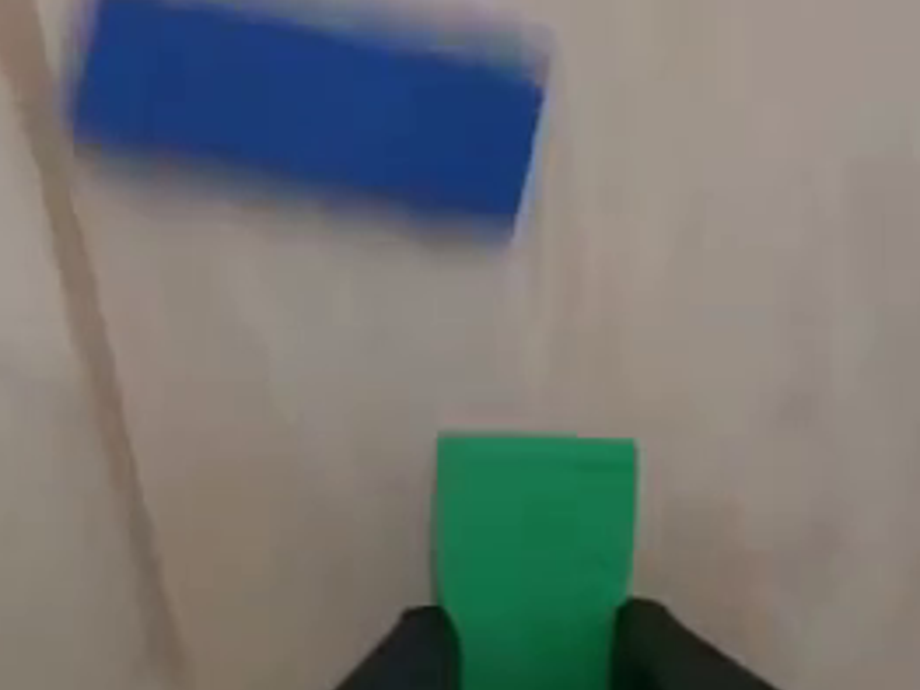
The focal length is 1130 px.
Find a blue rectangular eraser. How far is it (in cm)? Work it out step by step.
Location: (306, 99)
Edge pixels: (78, 45), (538, 136)
Size in the image = sqrt((538 - 78)^2 + (136 - 45)^2) = 469 px
True size: about 5.0 cm
Distance from the camera = focal length * true size / size in the image = 1130 * 5.0 / 469 = 12.0 cm
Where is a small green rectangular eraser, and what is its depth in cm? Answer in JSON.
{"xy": [533, 646], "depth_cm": 10.1}
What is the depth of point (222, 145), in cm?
12.0
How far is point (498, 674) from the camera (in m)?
0.101
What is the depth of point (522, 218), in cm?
12.2
